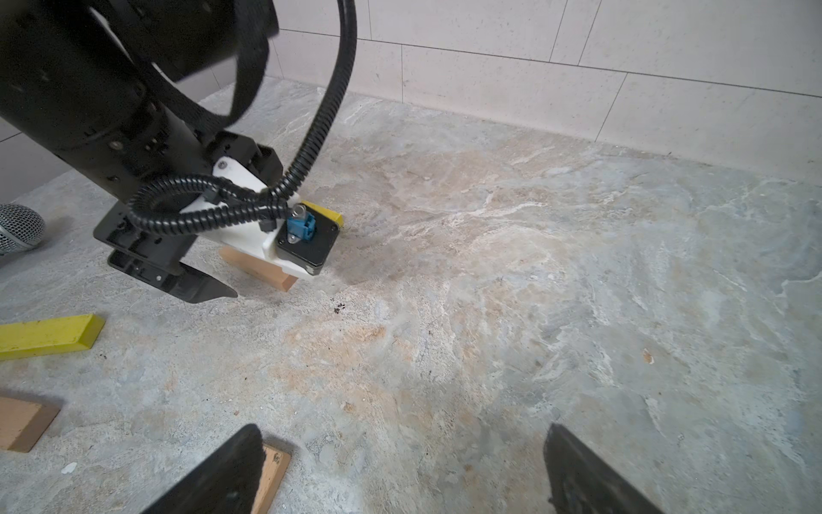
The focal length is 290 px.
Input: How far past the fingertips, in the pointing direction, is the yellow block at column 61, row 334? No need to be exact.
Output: 0.14 metres
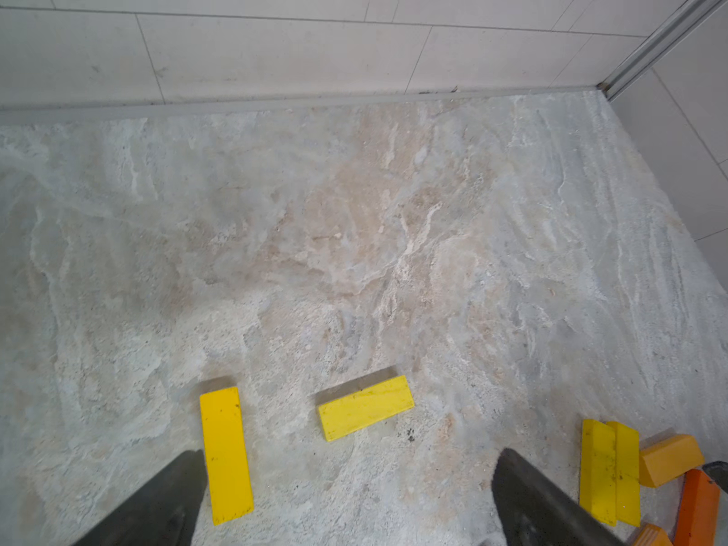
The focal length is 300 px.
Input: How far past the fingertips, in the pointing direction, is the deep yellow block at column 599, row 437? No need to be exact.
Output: 0.16 metres
